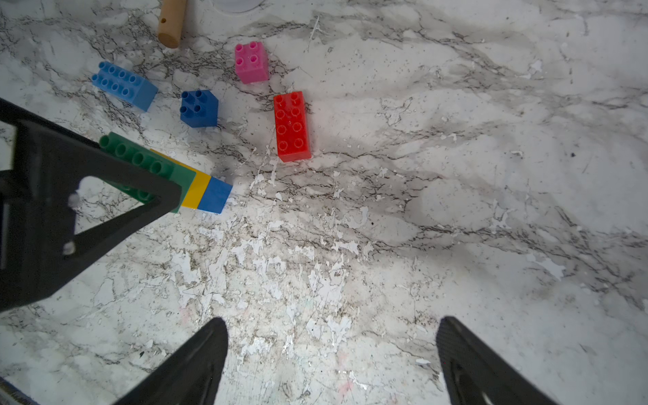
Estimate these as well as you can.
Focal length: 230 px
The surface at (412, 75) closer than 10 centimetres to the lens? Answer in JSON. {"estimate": false}
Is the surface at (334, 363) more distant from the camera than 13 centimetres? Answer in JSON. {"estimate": true}
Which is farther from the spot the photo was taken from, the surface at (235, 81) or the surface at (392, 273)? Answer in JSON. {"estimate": "surface at (235, 81)"}
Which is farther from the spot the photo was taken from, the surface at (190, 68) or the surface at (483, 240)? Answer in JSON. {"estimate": "surface at (190, 68)"}
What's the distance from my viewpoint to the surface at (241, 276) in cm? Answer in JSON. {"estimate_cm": 23.9}
